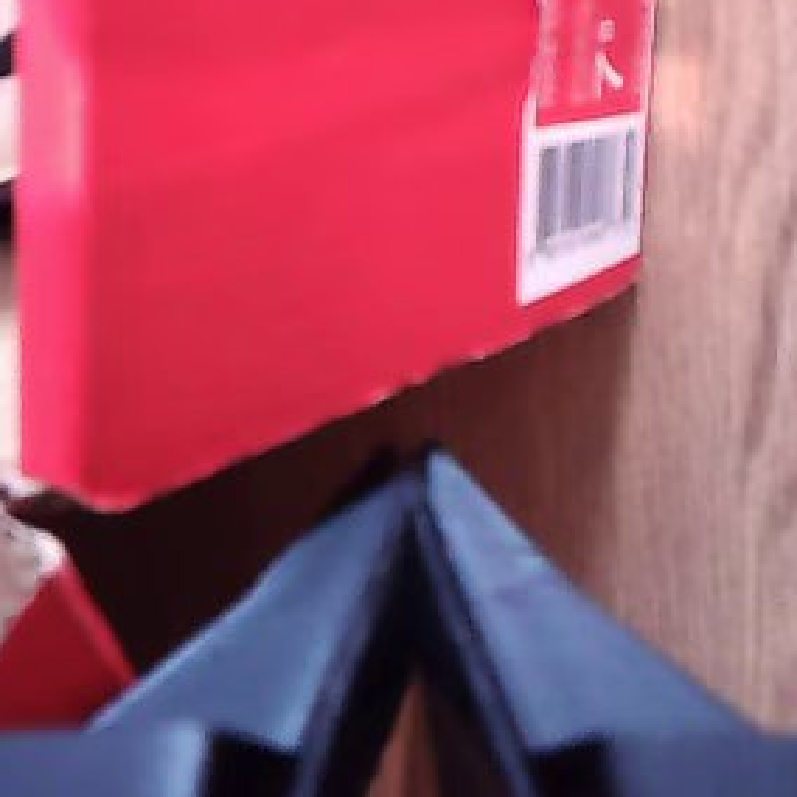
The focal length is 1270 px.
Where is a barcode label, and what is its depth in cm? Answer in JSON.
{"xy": [582, 169], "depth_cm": 14.9}
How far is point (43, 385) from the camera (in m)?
0.081
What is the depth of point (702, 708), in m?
0.081
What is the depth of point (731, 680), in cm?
17.8
